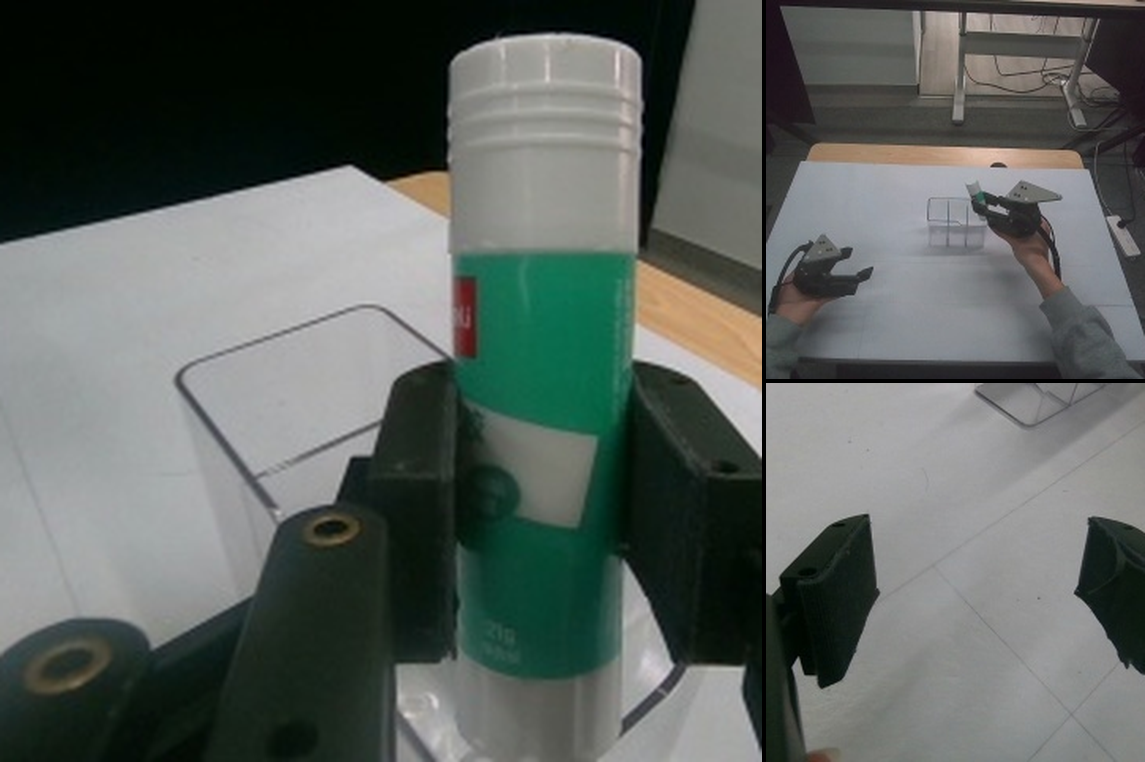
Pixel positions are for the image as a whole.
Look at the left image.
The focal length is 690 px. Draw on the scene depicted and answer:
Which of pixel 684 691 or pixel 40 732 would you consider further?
pixel 684 691

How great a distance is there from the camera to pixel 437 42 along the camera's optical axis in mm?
1005

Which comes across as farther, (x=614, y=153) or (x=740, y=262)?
(x=740, y=262)

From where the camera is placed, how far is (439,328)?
1.262 ft

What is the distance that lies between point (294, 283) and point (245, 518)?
27.6 centimetres

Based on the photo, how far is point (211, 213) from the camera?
0.518 m

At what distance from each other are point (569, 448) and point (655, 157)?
1.843 metres

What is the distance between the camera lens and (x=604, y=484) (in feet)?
0.287

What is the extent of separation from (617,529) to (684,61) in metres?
1.808

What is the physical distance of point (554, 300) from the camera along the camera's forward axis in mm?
84

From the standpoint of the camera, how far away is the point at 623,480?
0.089m

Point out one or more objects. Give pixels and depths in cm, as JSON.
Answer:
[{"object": "green-and-white glue stick", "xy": [544, 395], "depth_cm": 8.6}]

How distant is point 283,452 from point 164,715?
14.7cm

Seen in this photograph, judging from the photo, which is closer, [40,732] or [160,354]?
[40,732]

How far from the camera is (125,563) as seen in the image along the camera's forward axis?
0.264 metres

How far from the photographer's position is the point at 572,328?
85 millimetres

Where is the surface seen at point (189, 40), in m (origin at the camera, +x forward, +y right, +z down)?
(0.788, -0.207, -0.374)

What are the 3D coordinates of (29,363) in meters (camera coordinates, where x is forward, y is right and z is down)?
(0.373, -0.174, -0.009)
